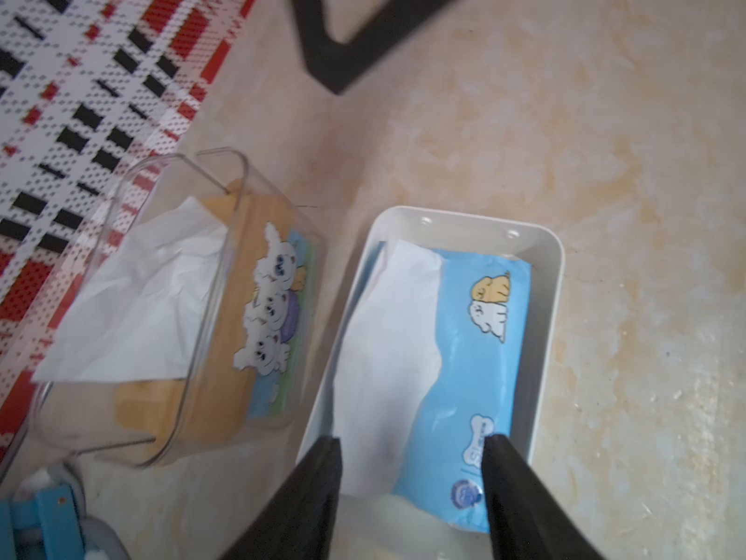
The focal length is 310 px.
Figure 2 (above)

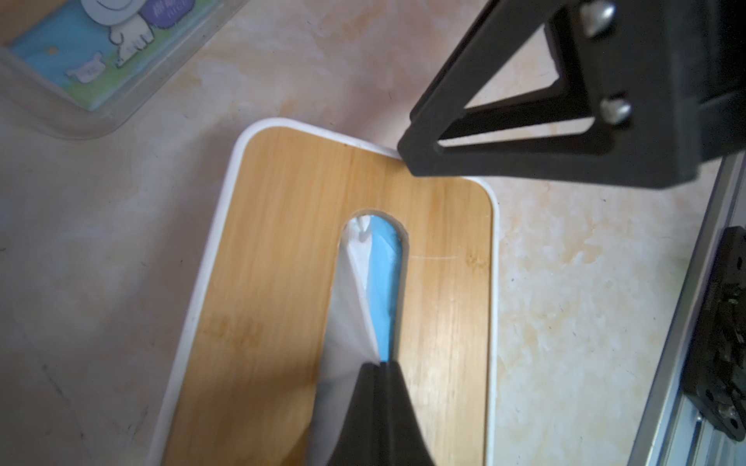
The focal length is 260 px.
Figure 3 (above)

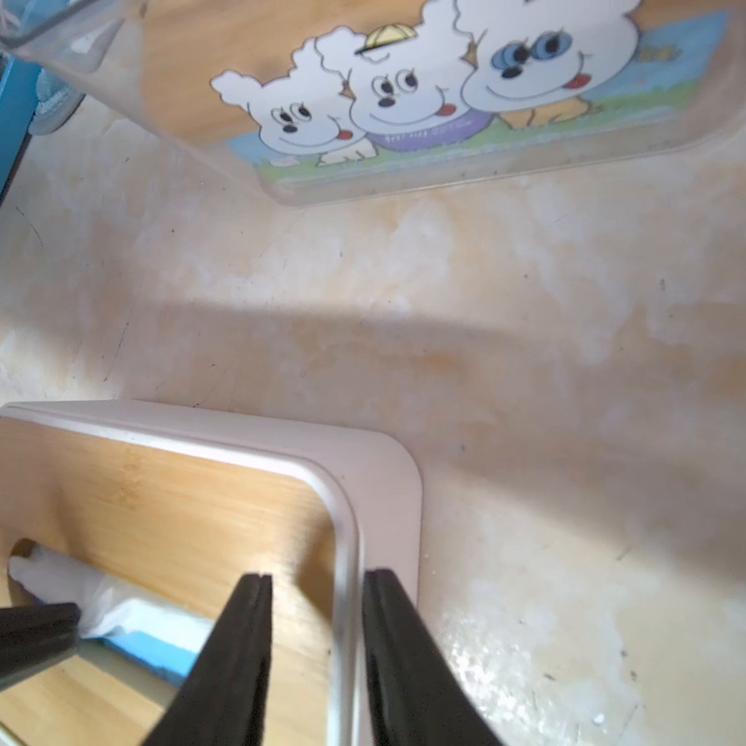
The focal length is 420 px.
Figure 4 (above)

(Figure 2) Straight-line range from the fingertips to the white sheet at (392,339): 8.5 cm.
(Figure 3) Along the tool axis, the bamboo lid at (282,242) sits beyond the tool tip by 2.4 cm.
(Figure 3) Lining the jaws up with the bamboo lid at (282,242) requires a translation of 3.6 cm to the left and 4.0 cm up.
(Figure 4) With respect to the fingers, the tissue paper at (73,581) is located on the left.
